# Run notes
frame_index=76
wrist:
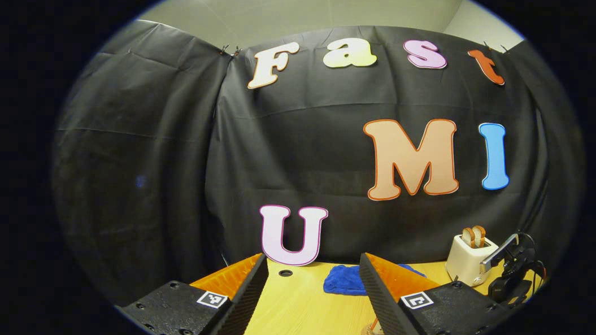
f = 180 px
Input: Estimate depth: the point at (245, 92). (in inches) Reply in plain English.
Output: The distance from the camera to the point at (245, 92) is 32.4 inches.
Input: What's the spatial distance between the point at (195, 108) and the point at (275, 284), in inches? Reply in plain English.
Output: The point at (195, 108) and the point at (275, 284) sit about 35.6 inches from each other.
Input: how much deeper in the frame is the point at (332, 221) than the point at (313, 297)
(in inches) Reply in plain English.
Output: The point at (332, 221) sits deeper in the scene than the point at (313, 297), by 9.0 inches.
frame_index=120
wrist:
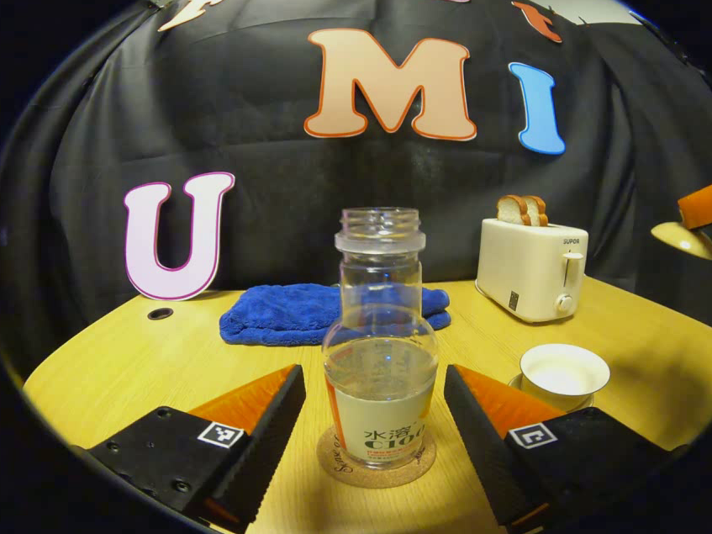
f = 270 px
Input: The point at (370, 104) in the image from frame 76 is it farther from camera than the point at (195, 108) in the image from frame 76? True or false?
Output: false
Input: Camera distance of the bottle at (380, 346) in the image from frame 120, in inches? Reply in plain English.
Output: The camera is separated from the bottle at (380, 346) in the image from frame 120 by 4.2 inches.
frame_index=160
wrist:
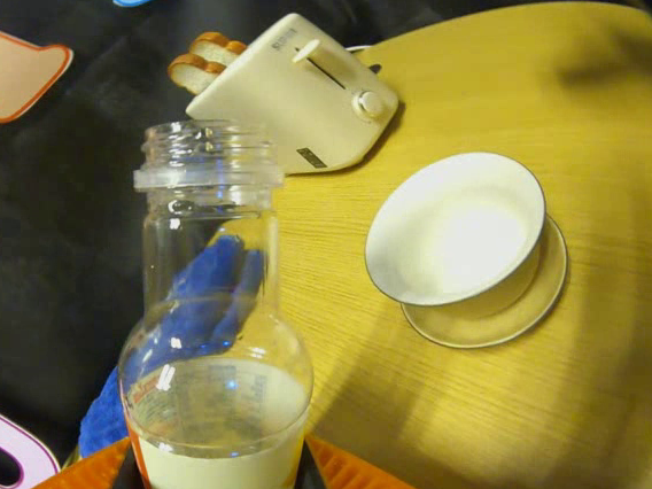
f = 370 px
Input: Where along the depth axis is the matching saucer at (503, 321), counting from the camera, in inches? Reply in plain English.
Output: By my estimate, the matching saucer at (503, 321) is 5.7 inches from the camera.
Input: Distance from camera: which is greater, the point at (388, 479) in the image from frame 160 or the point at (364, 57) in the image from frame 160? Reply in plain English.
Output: Of the two, the point at (388, 479) in the image from frame 160 and the point at (364, 57) in the image from frame 160, the farther is the point at (364, 57) in the image from frame 160.
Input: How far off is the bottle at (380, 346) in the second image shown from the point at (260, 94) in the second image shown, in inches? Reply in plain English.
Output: The point at (260, 94) in the second image shown and the bottle at (380, 346) in the second image shown are 21.3 inches apart.
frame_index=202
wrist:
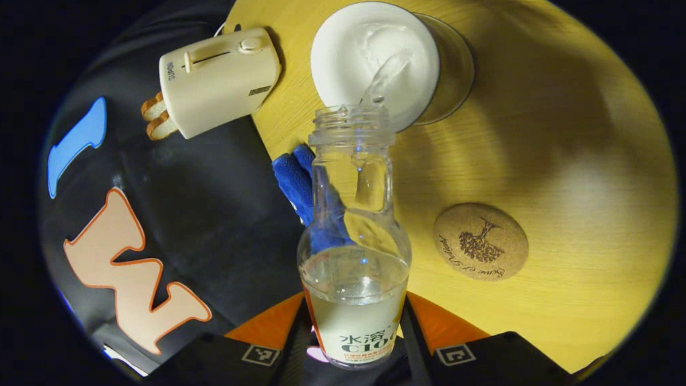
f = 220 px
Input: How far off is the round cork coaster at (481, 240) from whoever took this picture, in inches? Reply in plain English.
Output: Seen from the camera, the round cork coaster at (481, 240) lies at a depth of 5.9 inches.
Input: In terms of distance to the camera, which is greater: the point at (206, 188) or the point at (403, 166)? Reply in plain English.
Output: Checking the point at (206, 188) against the point at (403, 166), the farther from the camera turns out to be the point at (206, 188).
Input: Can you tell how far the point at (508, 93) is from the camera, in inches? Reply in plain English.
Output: Seen from the camera, the point at (508, 93) lies at a depth of 3.2 inches.
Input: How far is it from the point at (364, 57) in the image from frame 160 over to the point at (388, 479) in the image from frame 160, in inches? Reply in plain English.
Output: The point at (364, 57) in the image from frame 160 and the point at (388, 479) in the image from frame 160 are 27.1 inches apart.
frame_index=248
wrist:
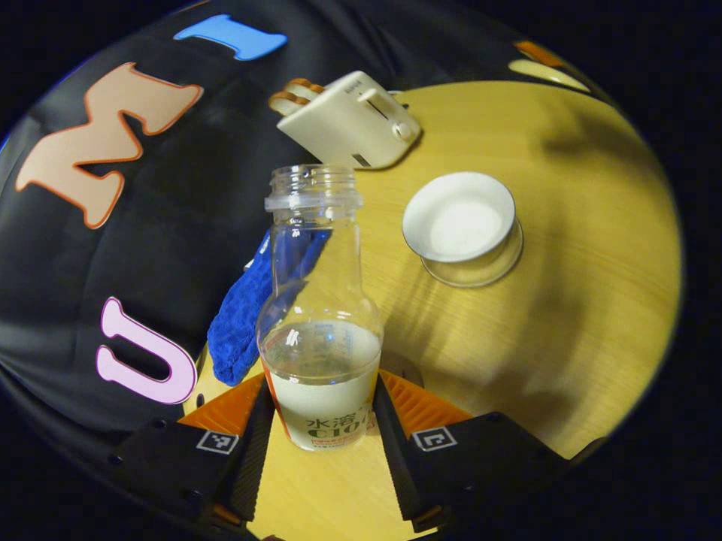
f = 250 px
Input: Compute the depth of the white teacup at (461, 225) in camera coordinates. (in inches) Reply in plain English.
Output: Seen from the camera, the white teacup at (461, 225) lies at a depth of 6.5 inches.
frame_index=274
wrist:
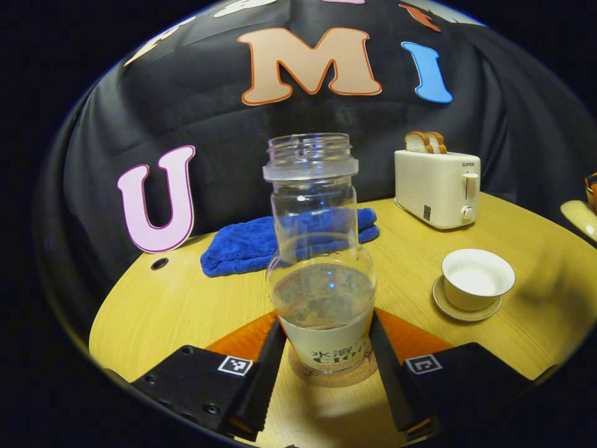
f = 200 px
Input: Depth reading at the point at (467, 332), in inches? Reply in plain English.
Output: Looking through the camera, the point at (467, 332) is about 4.3 inches away.
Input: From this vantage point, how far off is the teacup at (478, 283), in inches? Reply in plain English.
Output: The photo places the teacup at (478, 283) at a depth of 5.1 inches.
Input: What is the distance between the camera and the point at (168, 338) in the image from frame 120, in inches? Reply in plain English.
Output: The distance from the camera to the point at (168, 338) in the image from frame 120 is 12.4 inches.
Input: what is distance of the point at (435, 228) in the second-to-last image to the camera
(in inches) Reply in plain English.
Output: The depth of the point at (435, 228) in the second-to-last image is 6.9 inches.
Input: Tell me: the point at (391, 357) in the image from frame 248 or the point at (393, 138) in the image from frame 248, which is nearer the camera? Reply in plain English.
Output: In the comparison between the point at (391, 357) in the image from frame 248 and the point at (393, 138) in the image from frame 248, the closer to the camera is the point at (391, 357) in the image from frame 248.
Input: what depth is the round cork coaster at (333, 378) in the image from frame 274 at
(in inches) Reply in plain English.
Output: The camera's distance to the round cork coaster at (333, 378) in the image from frame 274 comes out to 4.4 inches.
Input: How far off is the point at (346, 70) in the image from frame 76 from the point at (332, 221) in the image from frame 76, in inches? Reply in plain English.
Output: A straight line from the point at (332, 221) in the image from frame 76 to the point at (346, 70) in the image from frame 76 would be 27.5 inches long.
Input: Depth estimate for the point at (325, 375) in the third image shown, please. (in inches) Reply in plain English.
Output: The point at (325, 375) in the third image shown is at a depth of 8.1 inches.
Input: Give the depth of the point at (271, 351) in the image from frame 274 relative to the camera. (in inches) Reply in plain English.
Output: The z-distance from the camera to the point at (271, 351) in the image from frame 274 is 3.5 inches.
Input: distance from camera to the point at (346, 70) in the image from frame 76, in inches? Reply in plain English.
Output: The point at (346, 70) in the image from frame 76 has a depth from the camera of 25.3 inches.
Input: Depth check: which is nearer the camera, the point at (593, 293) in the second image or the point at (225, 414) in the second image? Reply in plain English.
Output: Of the point at (225, 414) in the second image and the point at (593, 293) in the second image, the one nearer the lens is the point at (225, 414) in the second image.
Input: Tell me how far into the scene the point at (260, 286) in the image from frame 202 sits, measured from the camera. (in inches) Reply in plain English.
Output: The camera's distance to the point at (260, 286) in the image from frame 202 comes out to 16.4 inches.
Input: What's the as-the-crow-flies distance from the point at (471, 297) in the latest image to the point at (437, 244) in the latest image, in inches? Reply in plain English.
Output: The estimated distance from the point at (437, 244) in the latest image to the point at (471, 297) in the latest image is 7.0 inches.
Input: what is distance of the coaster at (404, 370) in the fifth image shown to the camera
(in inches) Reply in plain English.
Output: From the lens, the coaster at (404, 370) in the fifth image shown is about 6.7 inches away.
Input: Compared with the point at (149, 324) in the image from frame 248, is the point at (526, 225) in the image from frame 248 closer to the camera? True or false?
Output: true
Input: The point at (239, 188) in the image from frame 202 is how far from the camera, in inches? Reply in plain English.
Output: The camera's distance to the point at (239, 188) in the image from frame 202 comes out to 16.4 inches.
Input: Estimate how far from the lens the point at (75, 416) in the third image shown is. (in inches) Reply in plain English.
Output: The z-distance from the camera to the point at (75, 416) in the third image shown is 14.9 inches.
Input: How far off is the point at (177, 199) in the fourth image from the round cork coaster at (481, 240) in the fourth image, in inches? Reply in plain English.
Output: In the real scene, the round cork coaster at (481, 240) in the fourth image and the point at (177, 199) in the fourth image are separated by 19.1 inches, point to point.
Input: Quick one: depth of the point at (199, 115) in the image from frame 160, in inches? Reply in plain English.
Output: The depth of the point at (199, 115) in the image from frame 160 is 14.5 inches.
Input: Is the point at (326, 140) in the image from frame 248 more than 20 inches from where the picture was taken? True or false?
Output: false
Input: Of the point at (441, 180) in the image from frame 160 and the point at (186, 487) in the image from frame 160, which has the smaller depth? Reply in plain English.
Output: The point at (441, 180) in the image from frame 160 and the point at (186, 487) in the image from frame 160 differ in depth, and the closer of them is the point at (186, 487) in the image from frame 160.
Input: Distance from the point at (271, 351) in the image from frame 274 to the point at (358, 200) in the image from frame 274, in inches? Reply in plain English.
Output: The 3D distance between the point at (358, 200) in the image from frame 274 and the point at (271, 351) in the image from frame 274 comes to 19.1 inches.
